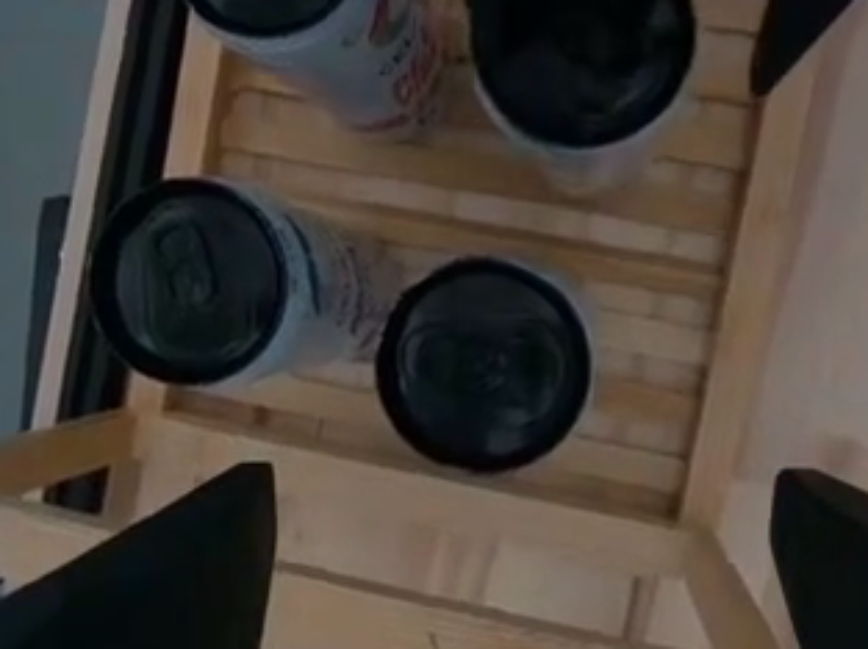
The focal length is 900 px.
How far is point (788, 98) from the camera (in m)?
0.35
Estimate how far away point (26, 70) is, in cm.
124.1
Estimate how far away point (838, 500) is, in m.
0.10
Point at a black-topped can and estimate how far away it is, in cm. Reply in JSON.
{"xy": [481, 361], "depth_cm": 22.8}
